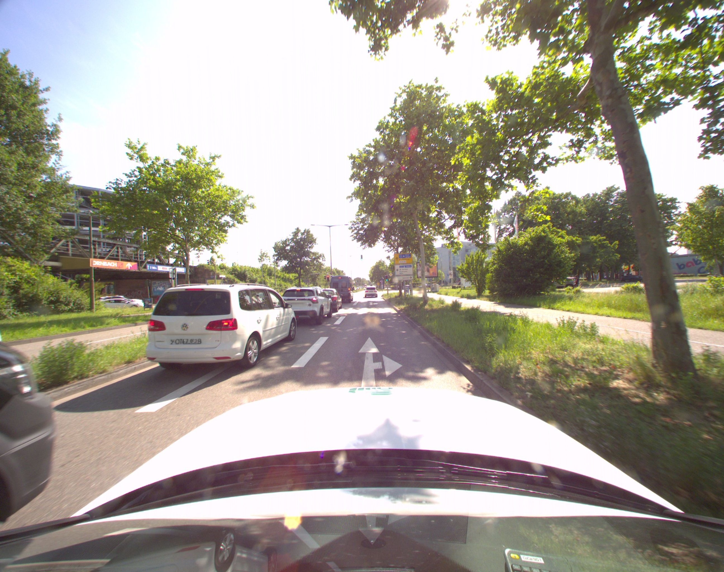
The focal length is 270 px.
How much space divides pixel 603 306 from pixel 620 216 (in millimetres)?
69361

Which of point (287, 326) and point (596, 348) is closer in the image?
point (596, 348)

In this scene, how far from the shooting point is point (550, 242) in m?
18.6

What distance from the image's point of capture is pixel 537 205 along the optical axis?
7.11m

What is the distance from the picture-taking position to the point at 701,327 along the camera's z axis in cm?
785

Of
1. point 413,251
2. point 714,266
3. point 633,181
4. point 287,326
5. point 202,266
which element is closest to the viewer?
point 633,181

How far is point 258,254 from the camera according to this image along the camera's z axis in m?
69.8

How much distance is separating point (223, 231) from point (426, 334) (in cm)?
1913

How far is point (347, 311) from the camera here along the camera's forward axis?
1709 cm

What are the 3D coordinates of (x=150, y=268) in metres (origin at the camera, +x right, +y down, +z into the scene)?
(-32.66, -2.35, 40.83)

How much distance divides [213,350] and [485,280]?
2856cm

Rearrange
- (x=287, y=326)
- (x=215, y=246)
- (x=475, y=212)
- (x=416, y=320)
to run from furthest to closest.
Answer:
(x=215, y=246) > (x=416, y=320) > (x=287, y=326) > (x=475, y=212)

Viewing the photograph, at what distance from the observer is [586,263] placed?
141 feet

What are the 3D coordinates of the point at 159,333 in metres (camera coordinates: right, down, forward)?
(-3.60, 0.84, 4.69)

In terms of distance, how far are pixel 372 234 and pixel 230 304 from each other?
86.2ft

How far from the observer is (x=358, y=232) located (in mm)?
31596

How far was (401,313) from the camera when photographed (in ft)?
46.7

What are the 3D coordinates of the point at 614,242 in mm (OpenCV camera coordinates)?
(56075, -9487, 61257)

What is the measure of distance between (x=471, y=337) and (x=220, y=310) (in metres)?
5.05

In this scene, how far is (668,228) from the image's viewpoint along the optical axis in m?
16.1

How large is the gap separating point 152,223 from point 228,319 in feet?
56.3

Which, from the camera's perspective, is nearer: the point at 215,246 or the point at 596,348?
the point at 596,348

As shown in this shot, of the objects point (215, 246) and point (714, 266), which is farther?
point (215, 246)
